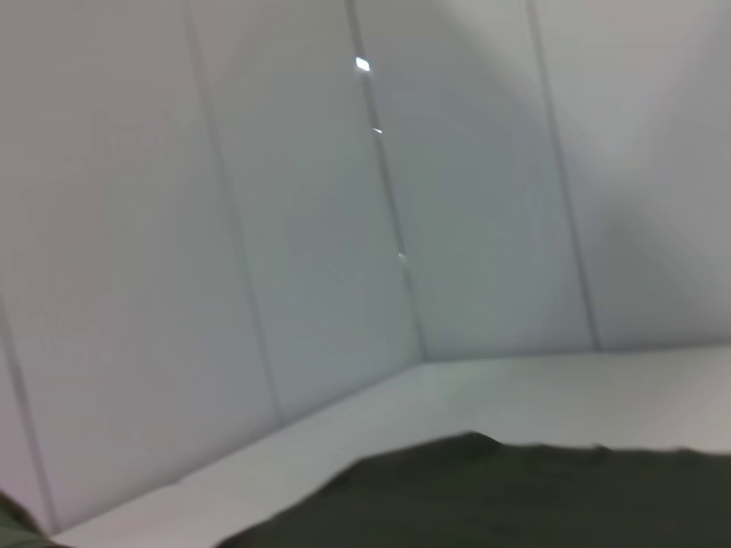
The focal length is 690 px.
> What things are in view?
Pale upright panels with seams, a white surface, and dark cloth-like material along the bottom.
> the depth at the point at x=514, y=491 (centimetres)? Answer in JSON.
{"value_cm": 68.1}
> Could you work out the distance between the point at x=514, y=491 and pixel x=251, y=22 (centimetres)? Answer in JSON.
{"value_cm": 92.0}
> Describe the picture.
A slightly blurry, tilted view shows pale panels meeting at a corner above a white surface, with dark greenish material in the foreground.
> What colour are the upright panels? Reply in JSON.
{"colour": "light grey"}
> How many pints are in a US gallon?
Eight pints
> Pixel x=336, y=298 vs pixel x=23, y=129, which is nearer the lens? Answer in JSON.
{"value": "pixel x=23, y=129"}
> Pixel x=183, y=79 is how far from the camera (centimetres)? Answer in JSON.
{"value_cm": 111.2}
